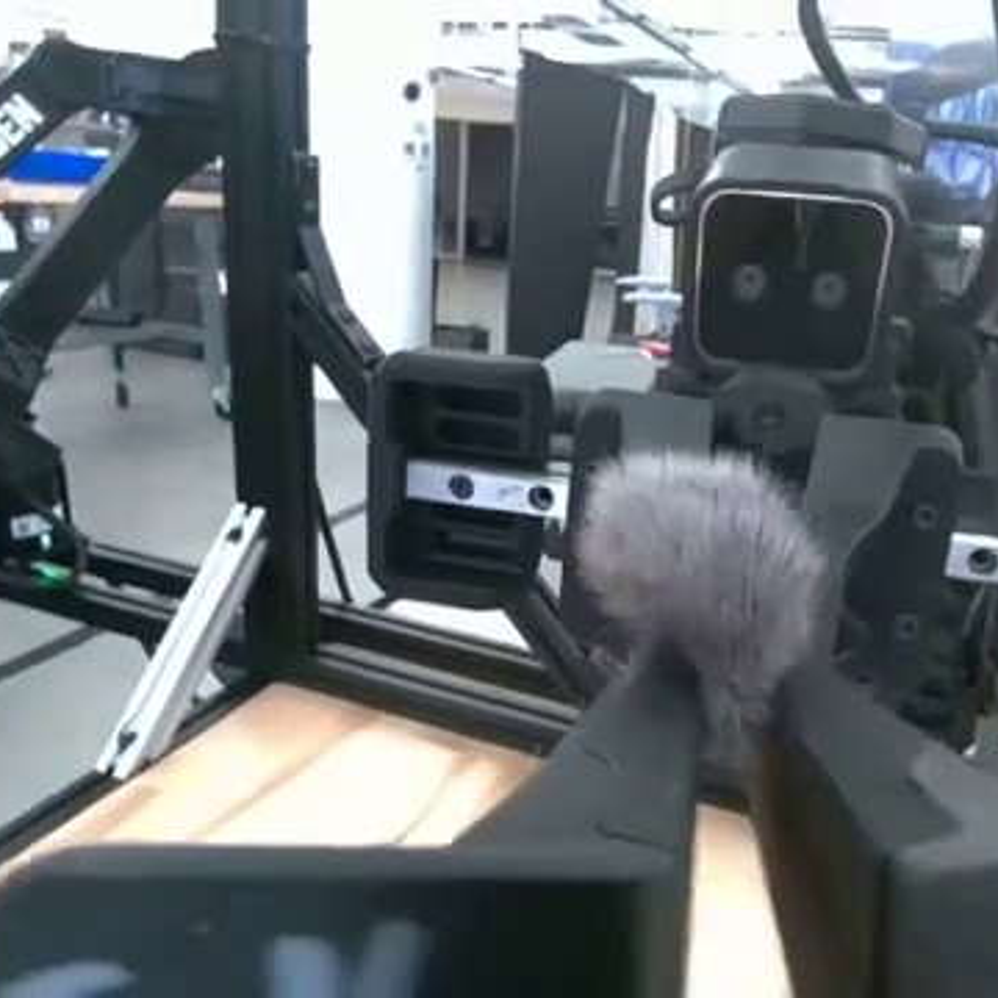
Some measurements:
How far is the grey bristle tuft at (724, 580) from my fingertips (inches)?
0.7 inches

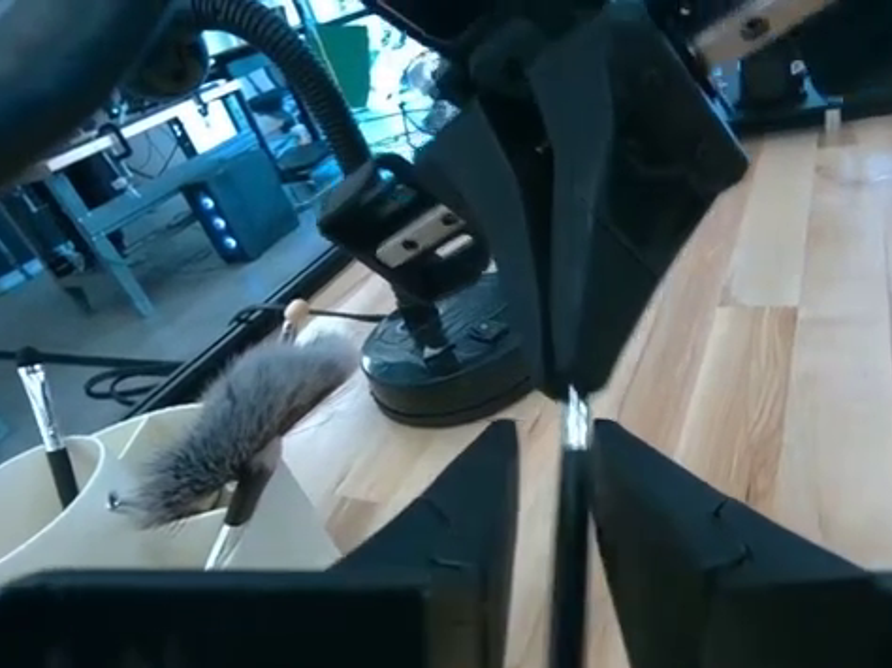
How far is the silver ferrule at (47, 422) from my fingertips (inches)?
7.4 inches

